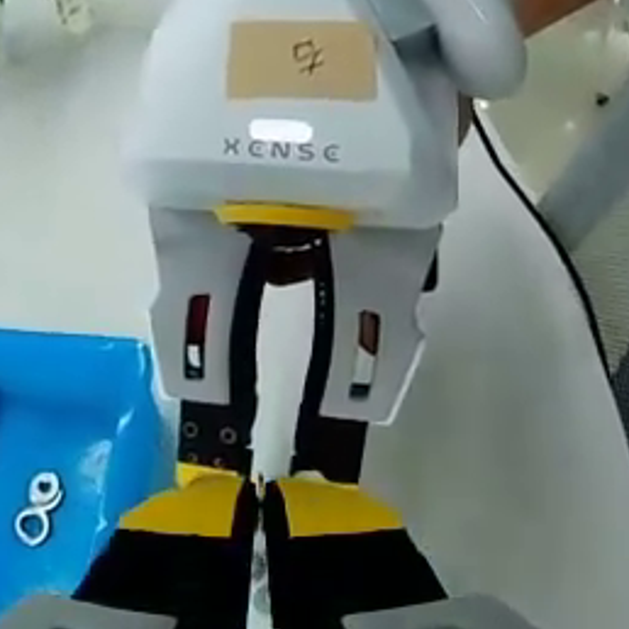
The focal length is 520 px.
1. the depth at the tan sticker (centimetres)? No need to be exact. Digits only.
9
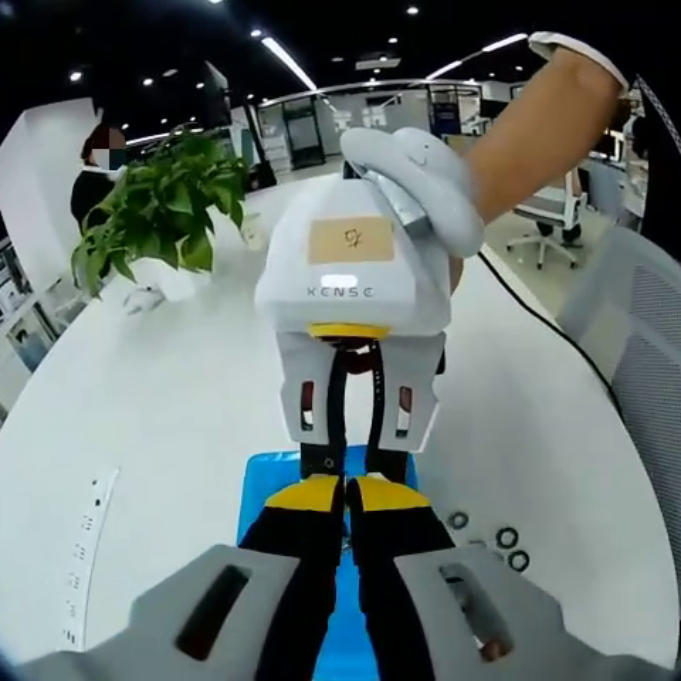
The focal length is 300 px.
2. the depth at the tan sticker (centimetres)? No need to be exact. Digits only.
9
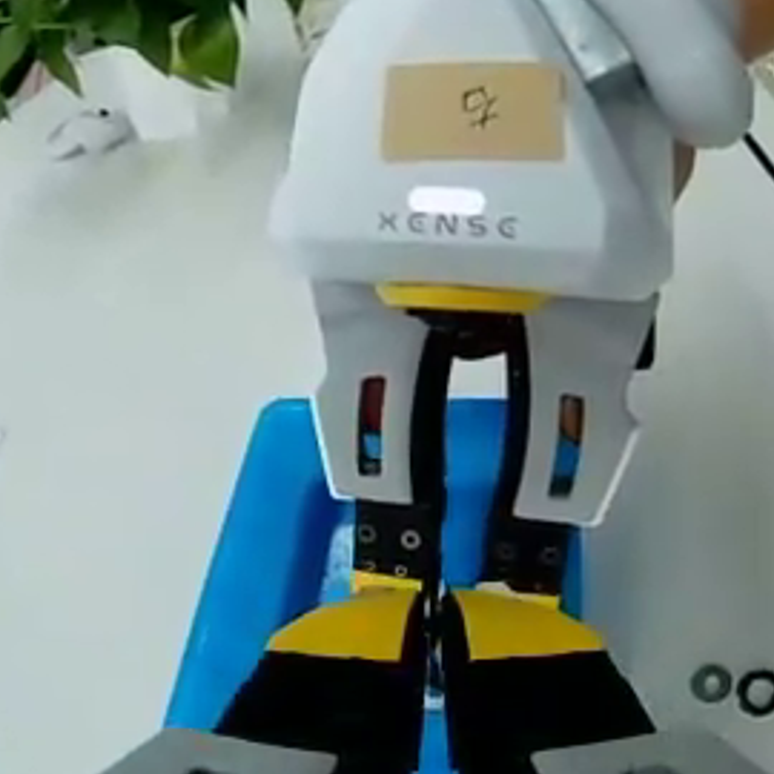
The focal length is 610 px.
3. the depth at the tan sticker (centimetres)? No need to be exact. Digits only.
9
